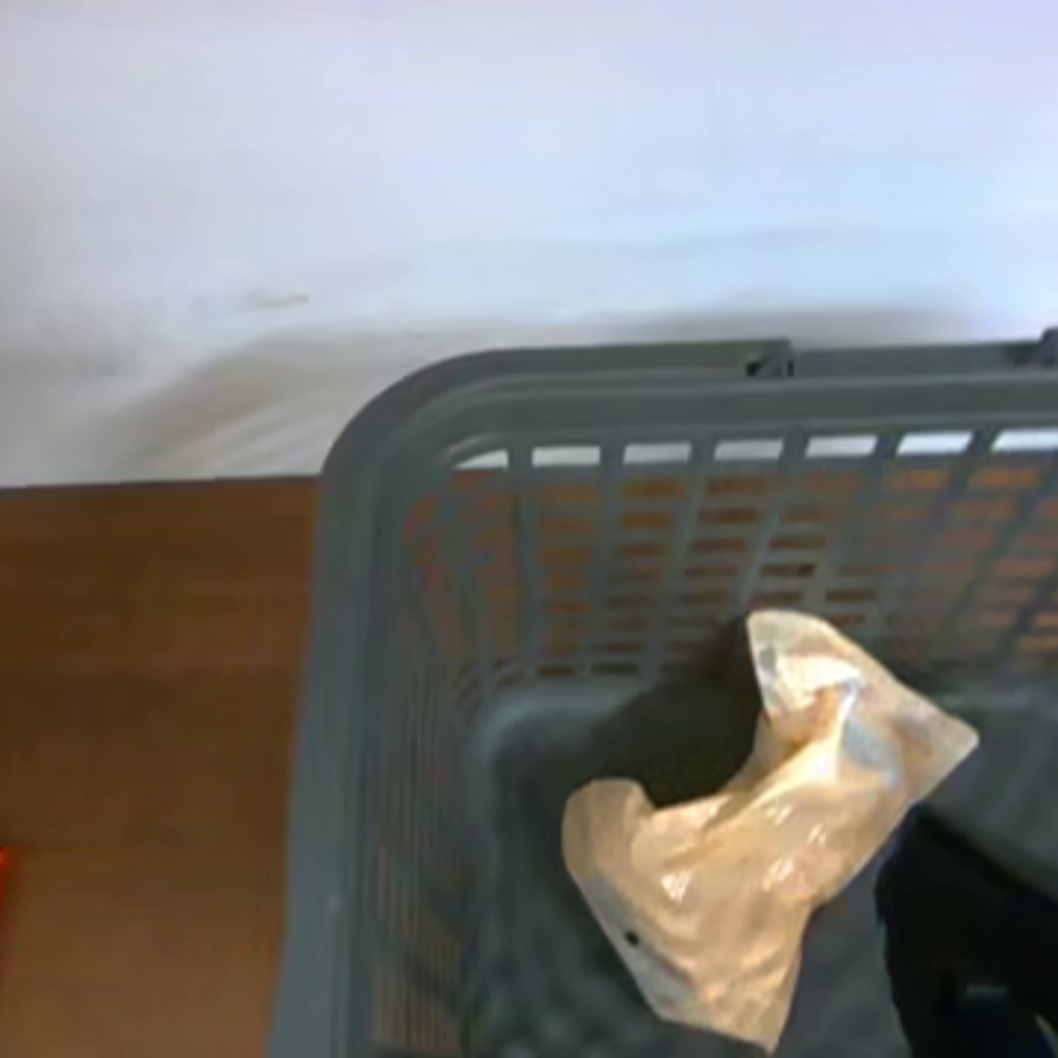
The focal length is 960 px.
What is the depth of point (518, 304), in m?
0.547
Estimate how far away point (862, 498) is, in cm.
40.7
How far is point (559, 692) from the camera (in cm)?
55.1
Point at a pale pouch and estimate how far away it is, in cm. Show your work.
Position in the image: (706, 877)
Edge pixels: (635, 977), (856, 648)
Apparent size = sqrt((856 - 635)^2 + (977 - 648)^2) = 396 px
True size: about 19.8 cm
Depth = focal length * true size / apparent size = 960 * 19.8 / 396 = 48.0 cm
